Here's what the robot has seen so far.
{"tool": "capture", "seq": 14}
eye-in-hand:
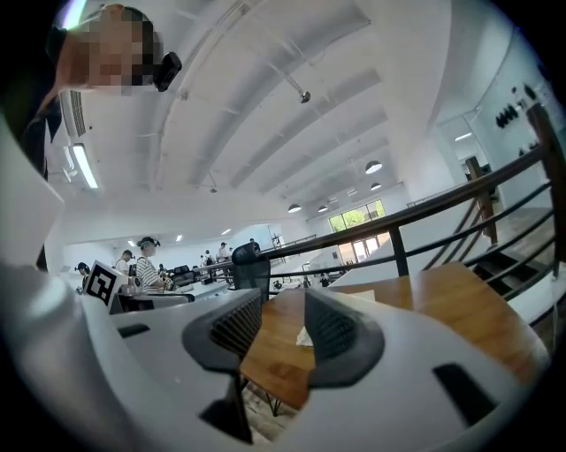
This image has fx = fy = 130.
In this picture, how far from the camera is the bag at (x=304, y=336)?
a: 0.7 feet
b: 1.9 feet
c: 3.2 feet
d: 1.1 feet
d: 1.1 feet
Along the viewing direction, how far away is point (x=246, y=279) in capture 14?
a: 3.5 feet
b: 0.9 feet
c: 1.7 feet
a: 3.5 feet
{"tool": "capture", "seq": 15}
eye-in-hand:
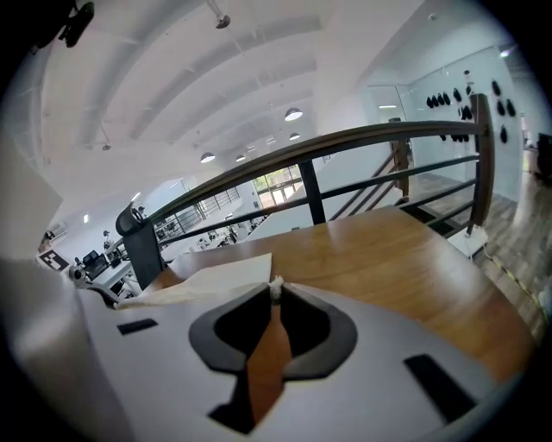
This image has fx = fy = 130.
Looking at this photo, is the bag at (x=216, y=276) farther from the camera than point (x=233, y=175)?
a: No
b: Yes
a: No
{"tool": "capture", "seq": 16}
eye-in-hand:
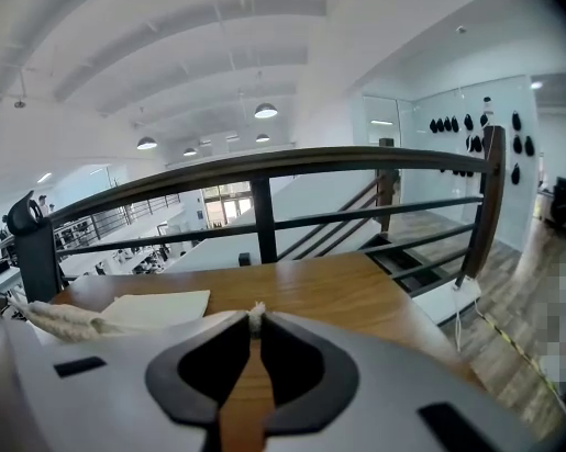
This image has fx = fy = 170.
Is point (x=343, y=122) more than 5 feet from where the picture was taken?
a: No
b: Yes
b: Yes
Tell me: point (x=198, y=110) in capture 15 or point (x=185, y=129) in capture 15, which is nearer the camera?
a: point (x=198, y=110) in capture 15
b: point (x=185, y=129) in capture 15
a: point (x=198, y=110) in capture 15
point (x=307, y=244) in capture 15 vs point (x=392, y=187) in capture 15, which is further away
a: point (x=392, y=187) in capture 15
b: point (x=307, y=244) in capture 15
a: point (x=392, y=187) in capture 15
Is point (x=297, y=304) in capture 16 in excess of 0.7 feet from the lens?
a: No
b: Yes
b: Yes
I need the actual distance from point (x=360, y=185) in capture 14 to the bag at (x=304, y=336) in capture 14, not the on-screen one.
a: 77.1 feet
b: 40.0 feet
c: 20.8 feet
c: 20.8 feet
